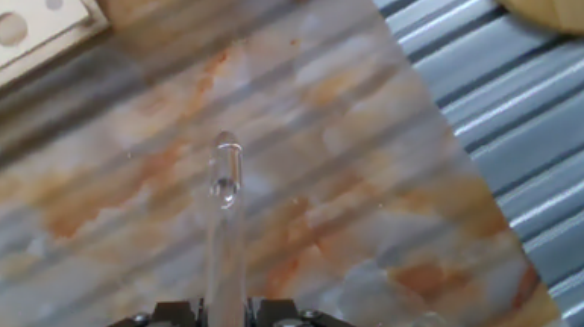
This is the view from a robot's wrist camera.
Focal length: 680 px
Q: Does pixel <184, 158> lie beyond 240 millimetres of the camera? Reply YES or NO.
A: YES
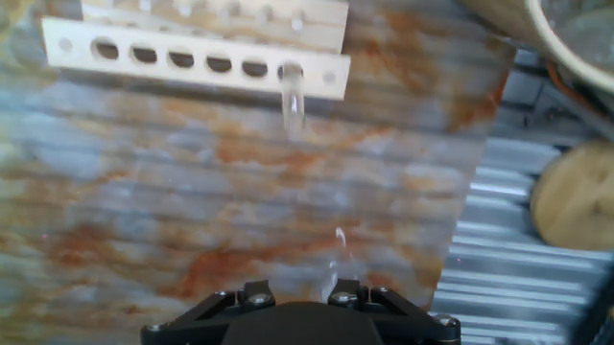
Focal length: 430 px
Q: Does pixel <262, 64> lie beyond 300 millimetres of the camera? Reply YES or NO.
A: YES
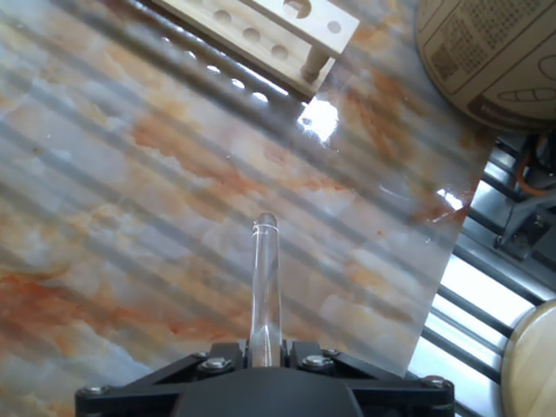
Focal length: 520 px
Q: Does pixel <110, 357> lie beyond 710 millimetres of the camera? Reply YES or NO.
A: NO
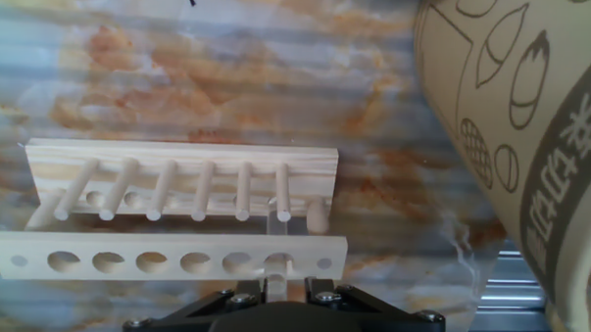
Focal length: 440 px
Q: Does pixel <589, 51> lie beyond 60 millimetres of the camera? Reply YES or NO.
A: YES
